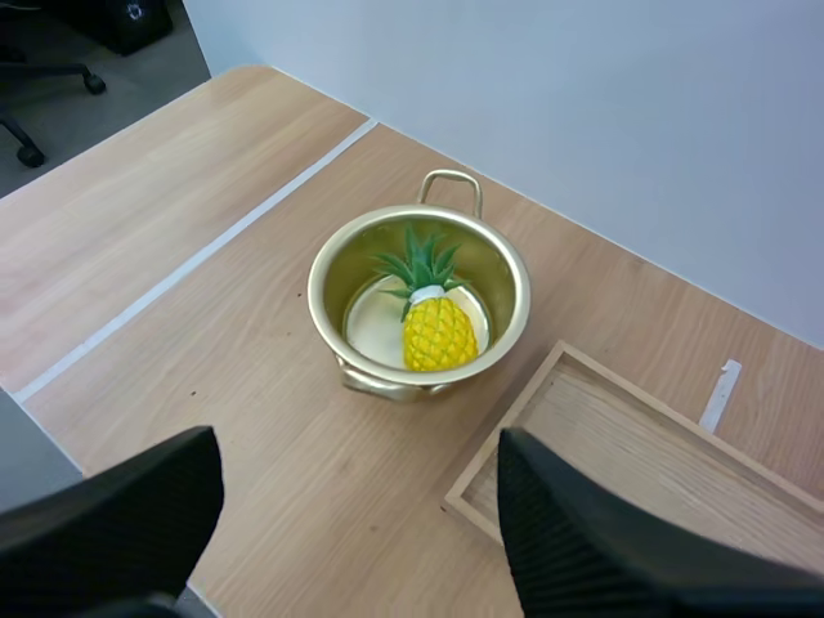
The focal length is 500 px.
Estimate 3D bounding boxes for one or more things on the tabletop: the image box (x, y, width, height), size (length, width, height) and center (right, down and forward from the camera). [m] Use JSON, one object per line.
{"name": "gold metal pot", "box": [308, 170, 222, 232], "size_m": [0.164, 0.161, 0.079], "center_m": [0.005, -0.002, 0.398]}

